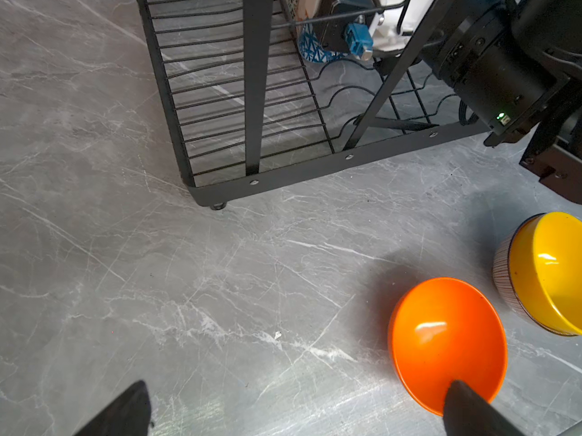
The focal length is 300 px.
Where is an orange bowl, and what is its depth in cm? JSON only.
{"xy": [447, 337], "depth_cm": 31.0}
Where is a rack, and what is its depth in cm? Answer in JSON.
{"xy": [275, 120], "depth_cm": 34.7}
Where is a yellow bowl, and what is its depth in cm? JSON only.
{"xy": [561, 273], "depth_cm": 32.6}
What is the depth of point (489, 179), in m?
0.385
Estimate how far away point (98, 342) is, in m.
0.279
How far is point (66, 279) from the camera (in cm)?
28.5
